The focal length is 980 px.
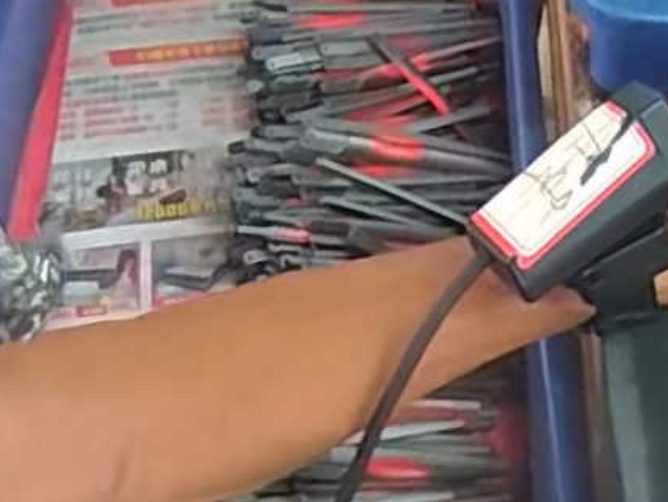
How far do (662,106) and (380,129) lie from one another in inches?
8.38

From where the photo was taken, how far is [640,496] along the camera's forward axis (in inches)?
12.87

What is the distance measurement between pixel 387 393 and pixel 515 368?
174 millimetres

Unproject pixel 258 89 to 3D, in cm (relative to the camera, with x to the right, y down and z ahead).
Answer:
(-3.8, -8.4, 51.2)

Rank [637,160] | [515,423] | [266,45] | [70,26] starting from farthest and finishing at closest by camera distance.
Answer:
[70,26] > [266,45] > [515,423] > [637,160]

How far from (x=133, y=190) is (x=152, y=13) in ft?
0.369

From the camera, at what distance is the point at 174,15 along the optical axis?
0.568 meters

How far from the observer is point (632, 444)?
334 mm

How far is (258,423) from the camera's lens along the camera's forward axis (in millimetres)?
302

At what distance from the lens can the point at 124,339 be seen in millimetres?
300

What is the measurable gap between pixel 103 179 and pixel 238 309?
9.52 inches

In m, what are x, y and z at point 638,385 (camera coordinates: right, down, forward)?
(0.107, 0.047, 0.340)

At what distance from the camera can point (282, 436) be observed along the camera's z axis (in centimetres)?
30.7

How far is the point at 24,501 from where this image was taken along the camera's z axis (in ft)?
0.916

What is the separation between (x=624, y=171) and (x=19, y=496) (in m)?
0.184

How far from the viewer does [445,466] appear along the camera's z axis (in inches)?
17.27

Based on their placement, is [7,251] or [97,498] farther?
[7,251]

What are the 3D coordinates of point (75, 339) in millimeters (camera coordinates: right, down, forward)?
(-73, 24, 302)

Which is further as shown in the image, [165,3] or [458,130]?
[165,3]

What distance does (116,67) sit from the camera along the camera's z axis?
21.85 inches

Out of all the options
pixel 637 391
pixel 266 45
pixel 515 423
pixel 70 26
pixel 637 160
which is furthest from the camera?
pixel 70 26

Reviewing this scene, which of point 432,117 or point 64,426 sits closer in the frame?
point 64,426

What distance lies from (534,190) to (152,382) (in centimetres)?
12.0
